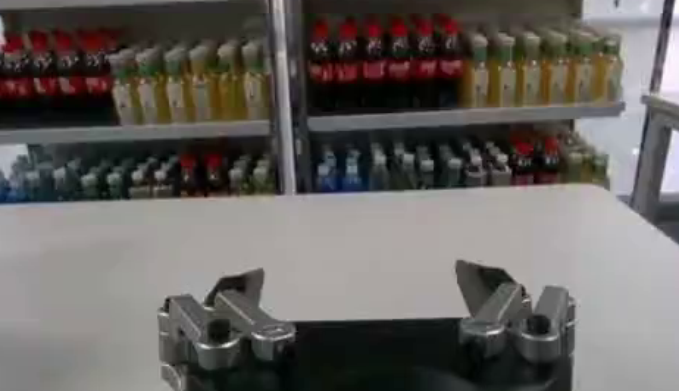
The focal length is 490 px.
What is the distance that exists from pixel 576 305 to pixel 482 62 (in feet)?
3.363

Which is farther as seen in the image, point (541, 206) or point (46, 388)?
point (541, 206)

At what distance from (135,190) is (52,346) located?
1093 mm

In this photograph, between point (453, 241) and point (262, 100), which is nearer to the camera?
point (453, 241)

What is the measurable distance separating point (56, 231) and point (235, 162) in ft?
2.973

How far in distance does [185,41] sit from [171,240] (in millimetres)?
1174

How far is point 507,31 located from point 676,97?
530 millimetres

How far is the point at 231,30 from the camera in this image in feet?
5.166

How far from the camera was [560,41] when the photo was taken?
1295 millimetres

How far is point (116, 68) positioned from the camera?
52.31 inches

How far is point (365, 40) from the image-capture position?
4.361 ft

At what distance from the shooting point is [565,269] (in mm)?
475

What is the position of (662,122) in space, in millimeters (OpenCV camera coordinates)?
(781, -176, 1143)

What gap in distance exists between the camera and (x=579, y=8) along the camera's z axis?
5.182 ft

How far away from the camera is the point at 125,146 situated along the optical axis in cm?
163.8

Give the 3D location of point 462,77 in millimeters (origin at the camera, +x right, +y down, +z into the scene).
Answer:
(346, -333, 1350)

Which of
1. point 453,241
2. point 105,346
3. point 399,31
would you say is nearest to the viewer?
point 105,346

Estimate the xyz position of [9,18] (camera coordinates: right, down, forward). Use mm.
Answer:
(-1081, -580, 1582)

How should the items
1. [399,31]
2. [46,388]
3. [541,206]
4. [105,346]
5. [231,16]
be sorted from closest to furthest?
[46,388] → [105,346] → [541,206] → [399,31] → [231,16]

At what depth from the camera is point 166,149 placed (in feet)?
5.334

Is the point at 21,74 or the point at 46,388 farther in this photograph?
the point at 21,74

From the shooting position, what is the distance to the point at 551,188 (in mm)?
666

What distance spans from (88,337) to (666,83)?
2274mm
